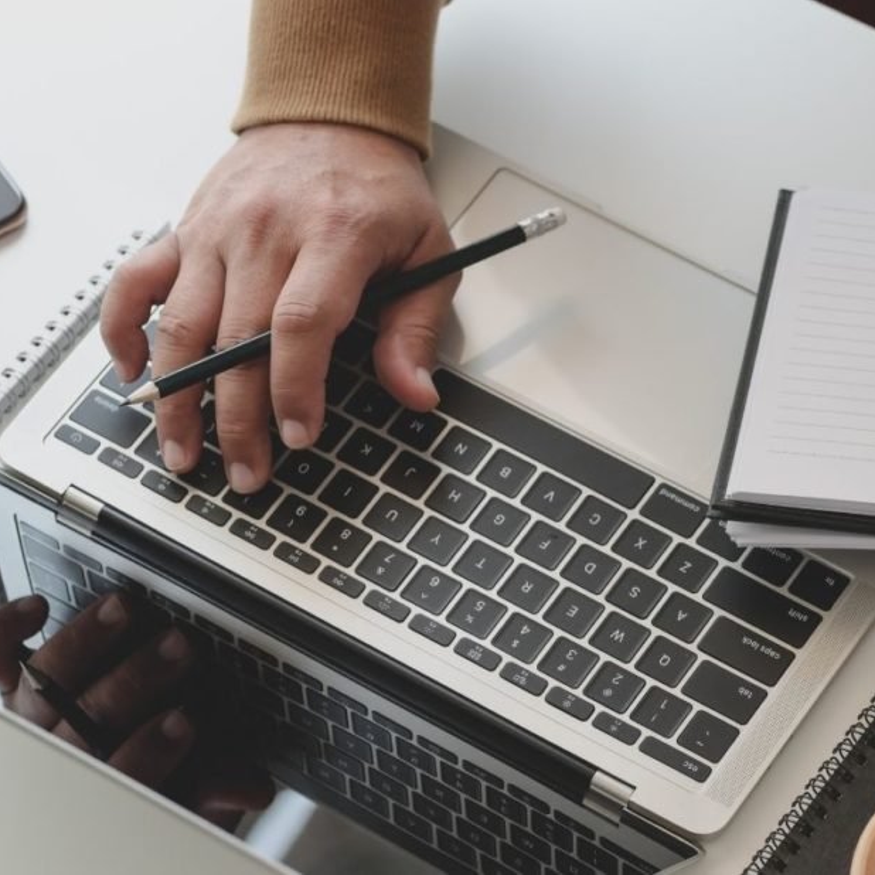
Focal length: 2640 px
The black pencil near (368,303): how wide? Give it in millimeters. Roughly is fine.
6 mm
What length does the black pencil near (368,303) have? Give it in millimeters. Roughly is fine.
173 mm
how far the black pencil near (368,303) from the keyboard key near (542,441)
Give it in millimeters. Roughly is fine.
83 mm
